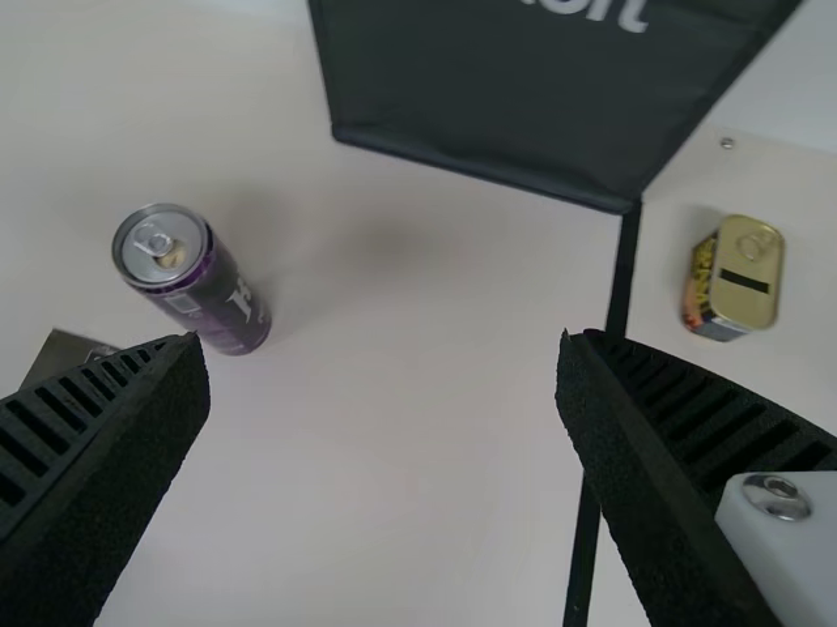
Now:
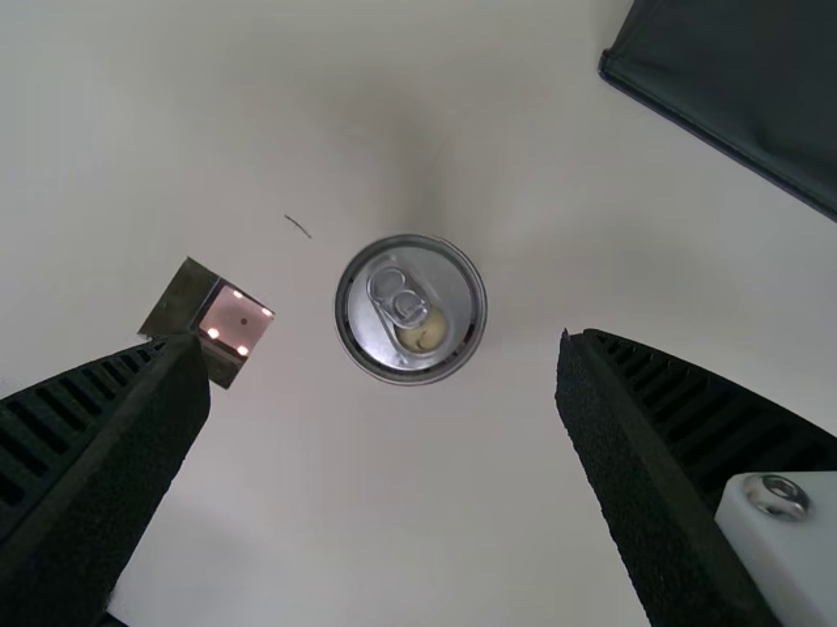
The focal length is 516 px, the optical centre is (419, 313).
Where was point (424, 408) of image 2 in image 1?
[258, 389]
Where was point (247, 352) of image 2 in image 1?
hidden
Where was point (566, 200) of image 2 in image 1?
[333, 220]
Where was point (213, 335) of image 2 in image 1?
hidden
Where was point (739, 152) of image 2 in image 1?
[441, 163]
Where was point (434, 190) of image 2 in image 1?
[237, 236]
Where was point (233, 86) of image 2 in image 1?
[78, 205]
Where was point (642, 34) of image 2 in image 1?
[342, 105]
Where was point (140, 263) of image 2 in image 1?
[15, 342]
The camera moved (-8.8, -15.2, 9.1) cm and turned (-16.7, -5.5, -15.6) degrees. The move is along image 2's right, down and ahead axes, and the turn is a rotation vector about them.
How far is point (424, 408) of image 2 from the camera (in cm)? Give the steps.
In image 1: (258, 389)
Lens distortion: small
Without the rotation = (258, 389) rotated by (16.7, 5.5, 15.6) degrees = (315, 200)
Parallax in y = 200 - 408 = -208 px
Pixels from centre = 200 - 313 = -113 px
Depth = (focal length * move down - pixels from centre * move ahead) / parallax = (516 * (-15.2) - (-113) * 9.1) / (-208) = (-7843.2 - (-1028.3)) / (-208) = -6814.9 / (-208) = 32.8 cm
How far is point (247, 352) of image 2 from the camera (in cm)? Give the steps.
In image 1: hidden, so can't triangulate
Depth: about 33.5 cm
